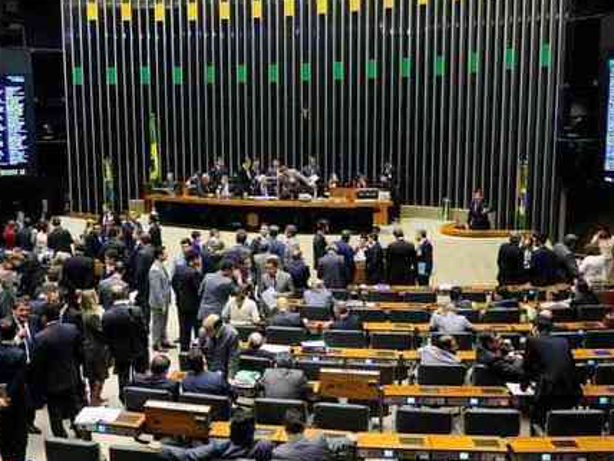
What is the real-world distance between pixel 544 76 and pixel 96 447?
49.2ft

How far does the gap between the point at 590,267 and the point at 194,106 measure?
1319 cm

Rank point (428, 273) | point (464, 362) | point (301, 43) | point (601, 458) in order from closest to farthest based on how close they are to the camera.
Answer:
point (601, 458) < point (464, 362) < point (428, 273) < point (301, 43)

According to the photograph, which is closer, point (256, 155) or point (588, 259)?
point (588, 259)

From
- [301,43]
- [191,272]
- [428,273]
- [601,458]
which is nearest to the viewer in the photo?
[601,458]

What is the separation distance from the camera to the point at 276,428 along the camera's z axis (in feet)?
18.6

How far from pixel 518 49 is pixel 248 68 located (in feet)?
23.9

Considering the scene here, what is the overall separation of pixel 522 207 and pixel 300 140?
6610 millimetres

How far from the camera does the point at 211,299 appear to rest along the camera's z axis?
850 centimetres

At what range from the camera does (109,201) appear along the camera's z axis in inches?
788

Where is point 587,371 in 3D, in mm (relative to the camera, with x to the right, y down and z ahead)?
(2705, 1359, 7217)

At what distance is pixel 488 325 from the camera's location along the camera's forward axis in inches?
348

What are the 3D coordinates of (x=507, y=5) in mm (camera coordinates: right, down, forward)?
(4791, -5403, 17938)

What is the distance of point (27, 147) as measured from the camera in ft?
56.6

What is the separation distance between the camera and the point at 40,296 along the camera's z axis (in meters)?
8.38

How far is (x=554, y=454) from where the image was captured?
5227mm

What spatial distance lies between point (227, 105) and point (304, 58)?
255 centimetres

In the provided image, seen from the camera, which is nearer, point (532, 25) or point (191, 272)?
point (191, 272)

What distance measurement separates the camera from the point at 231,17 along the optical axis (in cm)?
2063

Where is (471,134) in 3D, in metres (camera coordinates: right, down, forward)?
(4.13, -2.42, 18.76)

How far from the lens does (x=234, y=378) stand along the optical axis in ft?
21.8

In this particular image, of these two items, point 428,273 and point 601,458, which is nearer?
point 601,458

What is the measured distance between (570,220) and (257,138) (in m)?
8.78
